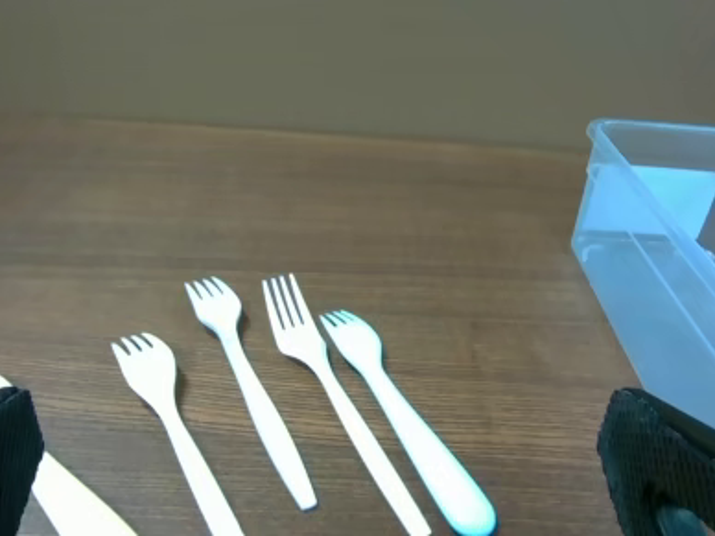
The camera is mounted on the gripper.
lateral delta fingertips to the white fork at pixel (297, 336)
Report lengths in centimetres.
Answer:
Left 1.6 centimetres.
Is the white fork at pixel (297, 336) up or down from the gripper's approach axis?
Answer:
Down.
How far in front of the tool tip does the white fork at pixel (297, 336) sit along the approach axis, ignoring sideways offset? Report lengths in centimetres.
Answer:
21.3 centimetres.
